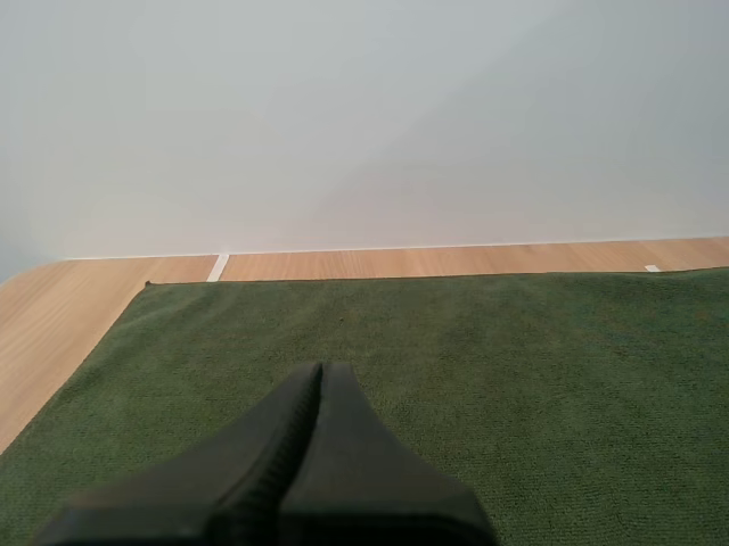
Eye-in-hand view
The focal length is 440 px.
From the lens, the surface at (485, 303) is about 39.0 cm away.
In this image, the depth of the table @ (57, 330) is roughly 37.6 cm.
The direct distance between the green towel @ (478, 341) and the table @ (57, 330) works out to 35.4 cm.
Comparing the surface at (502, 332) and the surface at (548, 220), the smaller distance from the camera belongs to the surface at (502, 332).
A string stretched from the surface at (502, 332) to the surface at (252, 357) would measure 19.6 cm.
